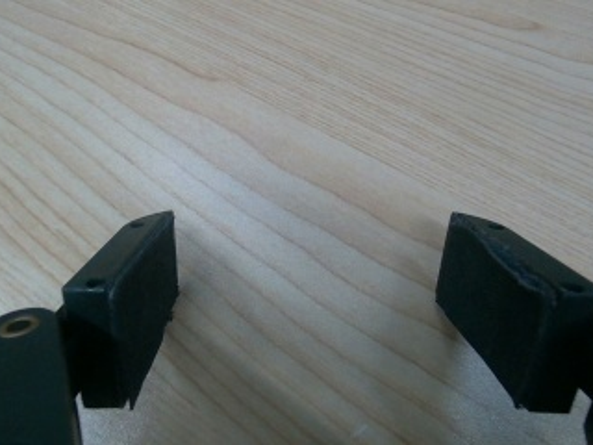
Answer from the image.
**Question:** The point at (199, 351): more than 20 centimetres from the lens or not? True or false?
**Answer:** false

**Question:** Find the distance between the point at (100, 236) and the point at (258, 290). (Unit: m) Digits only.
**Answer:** 0.047

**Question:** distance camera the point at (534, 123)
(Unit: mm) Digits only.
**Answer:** 139

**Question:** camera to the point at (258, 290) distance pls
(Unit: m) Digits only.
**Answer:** 0.105

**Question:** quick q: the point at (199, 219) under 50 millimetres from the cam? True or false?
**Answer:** false

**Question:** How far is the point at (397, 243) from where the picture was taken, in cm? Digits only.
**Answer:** 11.4

